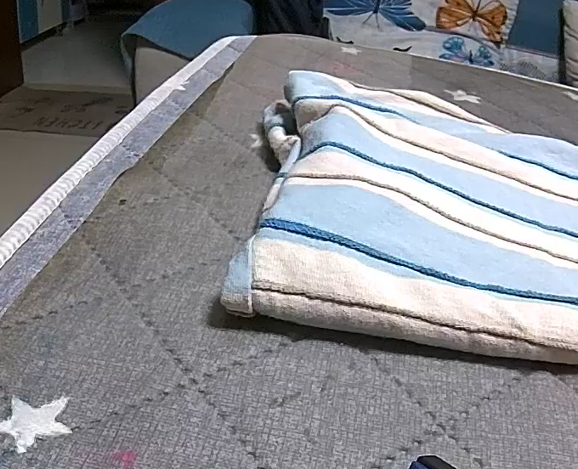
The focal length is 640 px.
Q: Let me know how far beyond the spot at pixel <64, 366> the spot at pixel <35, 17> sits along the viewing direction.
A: Approximately 2647mm.
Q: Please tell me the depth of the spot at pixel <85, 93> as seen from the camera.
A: About 2377mm.
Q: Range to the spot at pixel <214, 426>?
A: The spot at pixel <214, 426> sits about 169mm away.
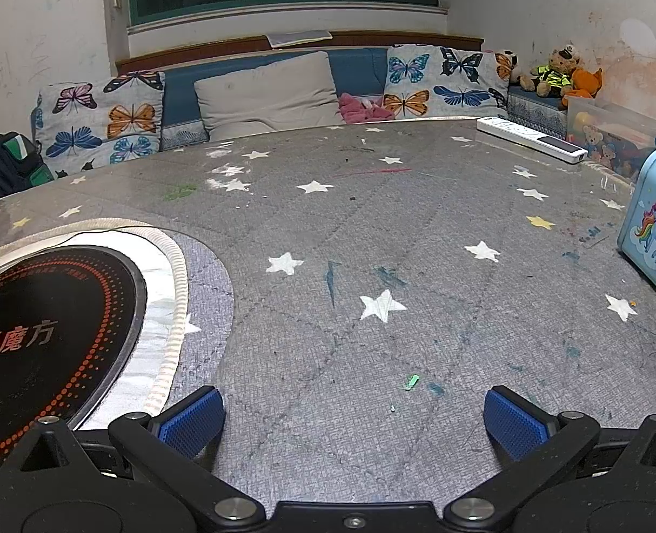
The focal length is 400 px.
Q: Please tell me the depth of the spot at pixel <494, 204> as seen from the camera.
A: About 306mm.
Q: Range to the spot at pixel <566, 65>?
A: The spot at pixel <566, 65> sits about 1439mm away.
